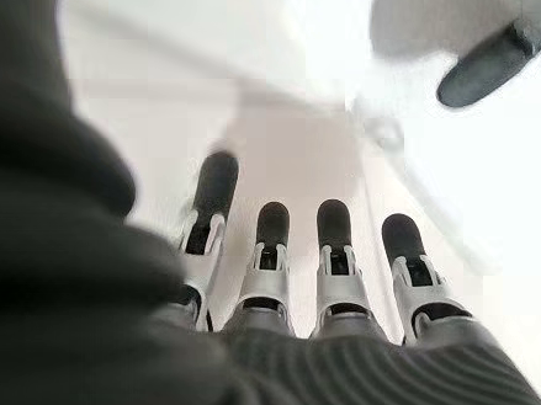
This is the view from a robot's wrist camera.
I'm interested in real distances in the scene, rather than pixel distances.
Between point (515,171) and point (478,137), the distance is 6.5 cm.
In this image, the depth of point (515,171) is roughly 47.9 cm.
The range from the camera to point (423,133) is 51.2 cm.
